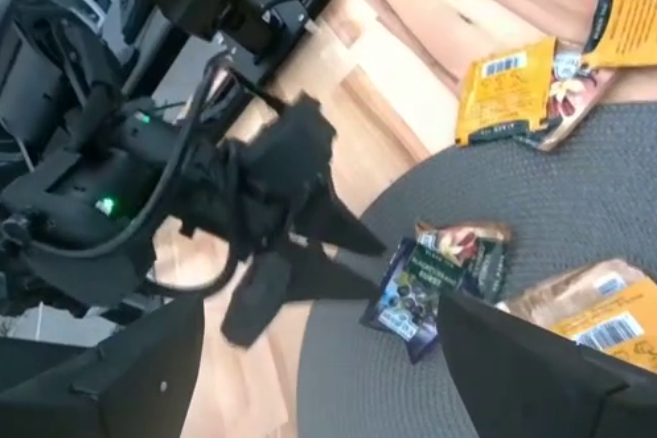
In Hebrew reading order, which of the yellow packet located at (506, 80) or the paler packet located at (651, 31) would be read last? -> the yellow packet
If this image had been mistakenly mirrored left-to-right, on which side of the paler packet located at (651, 31) would the yellow packet located at (506, 80) appear, left or right? -> right
